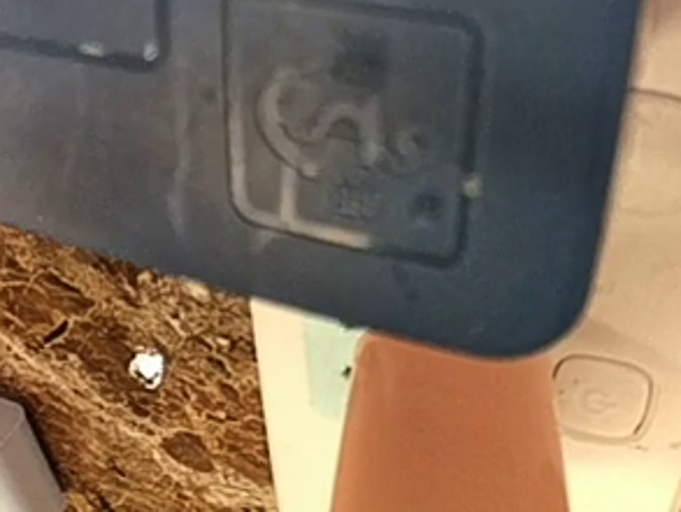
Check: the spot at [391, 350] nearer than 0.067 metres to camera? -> no
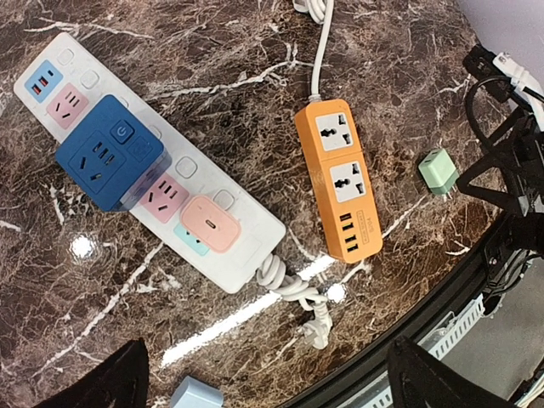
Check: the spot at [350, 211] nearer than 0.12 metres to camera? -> no
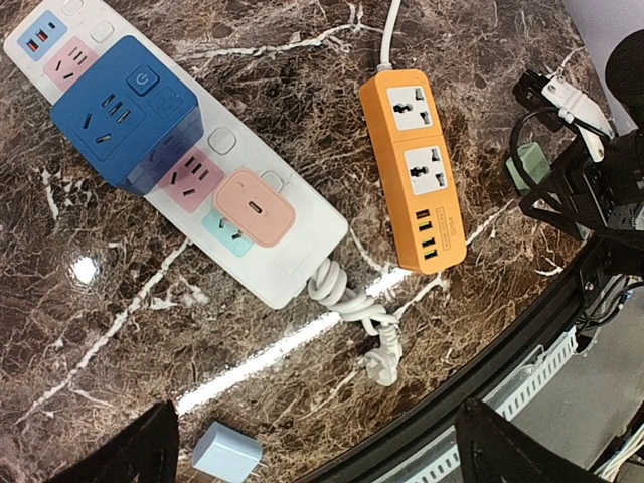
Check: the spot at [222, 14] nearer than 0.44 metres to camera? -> yes
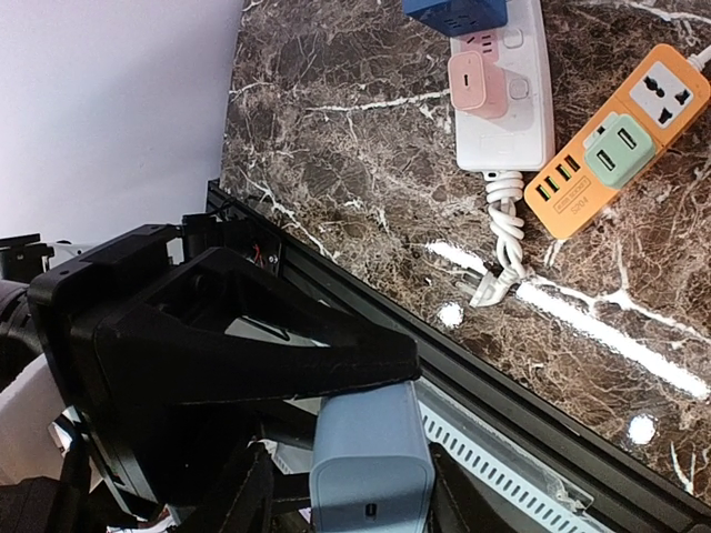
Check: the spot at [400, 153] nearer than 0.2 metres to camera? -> no
